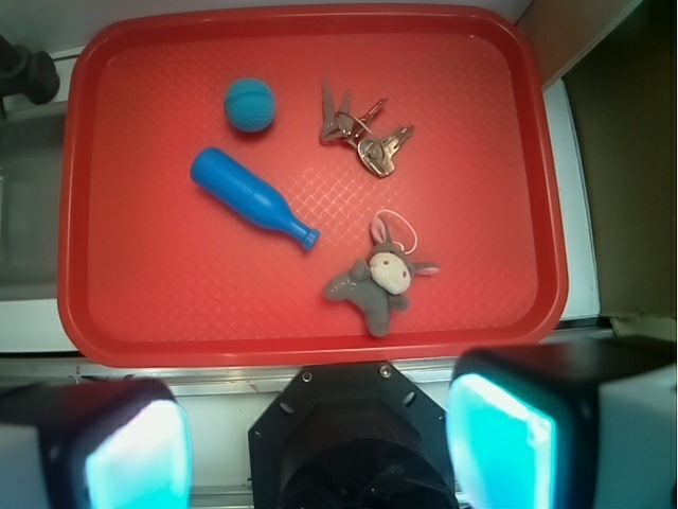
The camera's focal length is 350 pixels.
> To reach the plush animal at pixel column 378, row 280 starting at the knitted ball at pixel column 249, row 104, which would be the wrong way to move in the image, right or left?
left
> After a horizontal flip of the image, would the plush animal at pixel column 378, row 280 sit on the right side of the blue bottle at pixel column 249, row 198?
no
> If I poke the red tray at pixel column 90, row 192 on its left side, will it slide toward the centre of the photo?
yes
